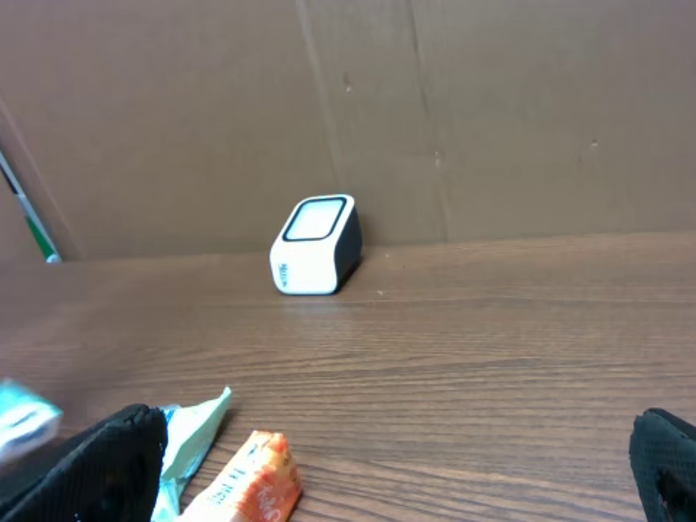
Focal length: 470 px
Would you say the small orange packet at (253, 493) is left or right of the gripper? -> Left.
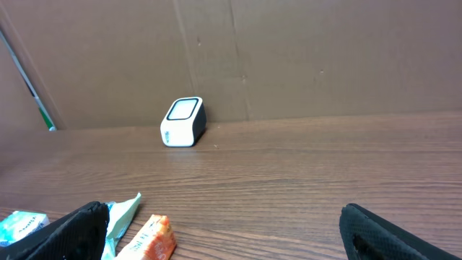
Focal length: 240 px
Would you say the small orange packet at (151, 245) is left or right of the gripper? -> Left.
